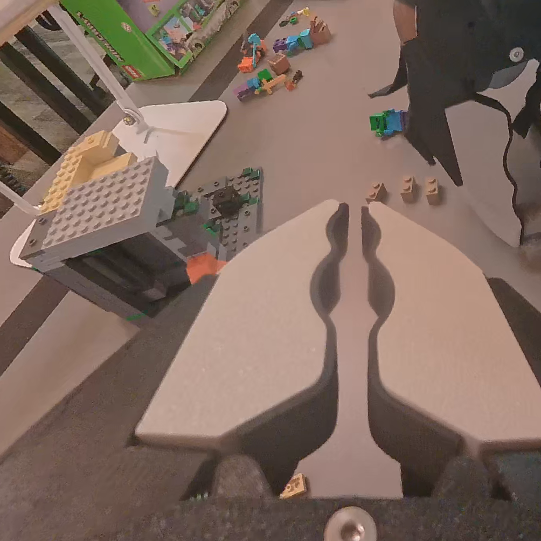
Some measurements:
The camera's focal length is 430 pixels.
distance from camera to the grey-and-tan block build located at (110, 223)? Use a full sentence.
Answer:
The estimated depth of the grey-and-tan block build located at (110, 223) from the camera is 26 cm.
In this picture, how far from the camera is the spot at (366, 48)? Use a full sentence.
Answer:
The camera is separated from the spot at (366, 48) by 41 cm.
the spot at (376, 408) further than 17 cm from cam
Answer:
no
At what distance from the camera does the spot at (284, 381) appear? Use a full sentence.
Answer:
In this image, the depth of the spot at (284, 381) is roughly 7 cm.
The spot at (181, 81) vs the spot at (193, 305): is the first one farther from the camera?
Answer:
yes
